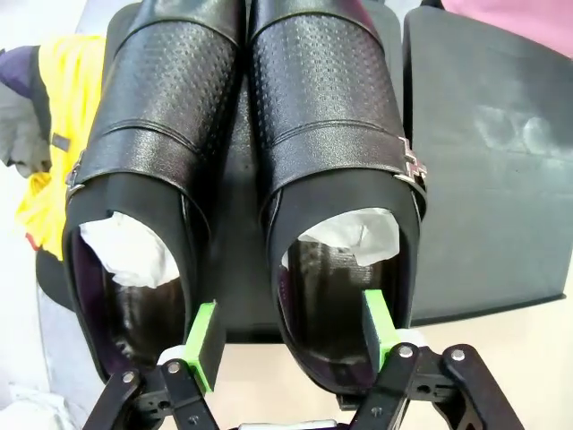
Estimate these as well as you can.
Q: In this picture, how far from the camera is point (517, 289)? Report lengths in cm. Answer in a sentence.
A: Point (517, 289) appears at a camera distance of 25.1 cm.
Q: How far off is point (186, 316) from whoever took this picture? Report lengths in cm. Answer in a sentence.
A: Point (186, 316) is at a depth of 13.7 cm.
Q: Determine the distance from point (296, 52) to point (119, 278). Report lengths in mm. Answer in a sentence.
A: The 3D distance between point (296, 52) and point (119, 278) comes to 160 mm.
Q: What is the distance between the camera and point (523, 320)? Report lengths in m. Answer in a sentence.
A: The range from the camera to point (523, 320) is 0.315 m.
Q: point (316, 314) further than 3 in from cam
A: yes
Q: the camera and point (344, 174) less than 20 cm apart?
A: yes
